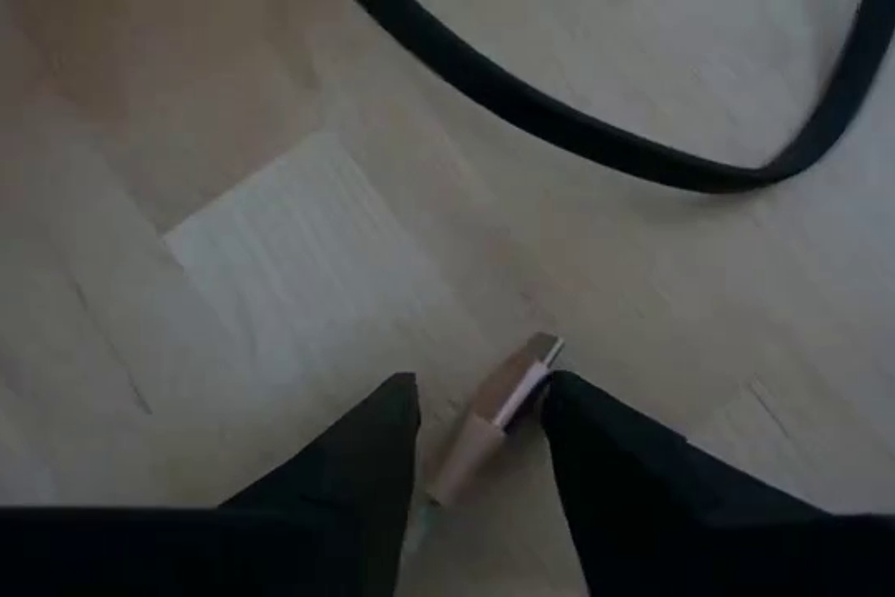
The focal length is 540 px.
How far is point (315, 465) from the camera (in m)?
0.067
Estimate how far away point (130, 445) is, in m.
0.098
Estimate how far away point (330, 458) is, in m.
0.068
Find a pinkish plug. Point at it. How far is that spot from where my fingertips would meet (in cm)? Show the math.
Where the fingertips would meet: pixel (478, 392), depth: about 10.9 cm
Pinkish plug: pixel (501, 408), depth: about 9.9 cm
Forward = object depth - fingertip depth = 9.9 - 10.9 = -1.0 cm
Right of the fingertips: about 0.3 cm
Down from the fingertips: about 0.1 cm
Straight-line distance = sqrt(forward^2 + right^2 + down^2) = sqrt((-1.0)^2 + 0.3^2 + 0.1^2) = 1.0 cm
